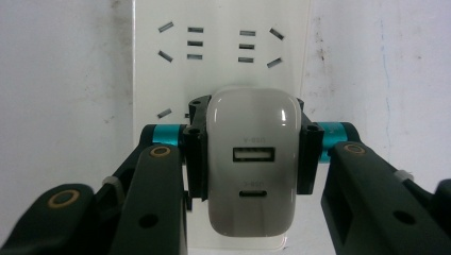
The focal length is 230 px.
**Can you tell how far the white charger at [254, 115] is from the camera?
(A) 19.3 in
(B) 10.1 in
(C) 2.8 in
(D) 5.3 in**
C

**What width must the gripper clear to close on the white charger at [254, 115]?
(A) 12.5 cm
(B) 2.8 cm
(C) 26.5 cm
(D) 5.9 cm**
B

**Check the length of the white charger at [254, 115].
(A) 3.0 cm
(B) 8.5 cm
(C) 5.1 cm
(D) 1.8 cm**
C

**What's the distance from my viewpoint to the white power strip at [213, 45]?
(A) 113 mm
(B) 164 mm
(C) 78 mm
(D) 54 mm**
A

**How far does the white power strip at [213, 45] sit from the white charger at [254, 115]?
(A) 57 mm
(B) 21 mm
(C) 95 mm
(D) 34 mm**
A

